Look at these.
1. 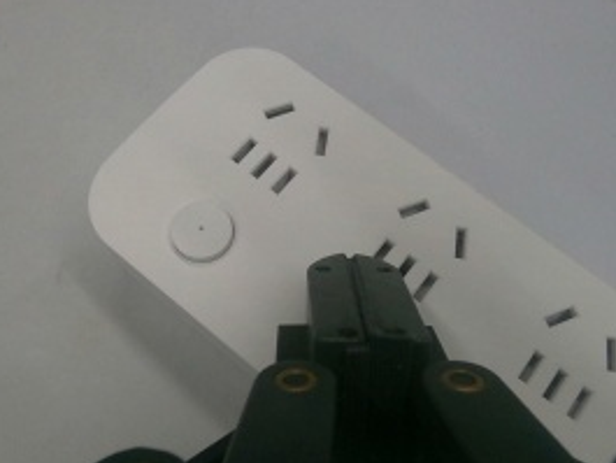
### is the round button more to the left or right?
left

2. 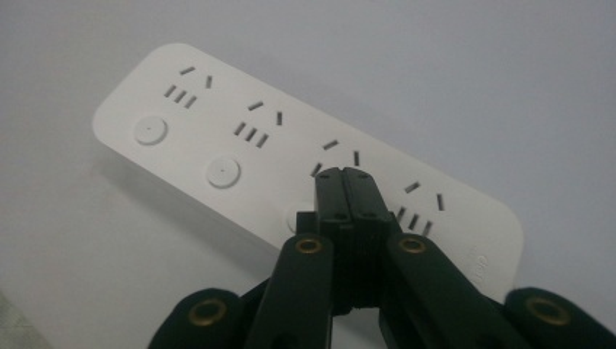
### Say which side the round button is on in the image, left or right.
left

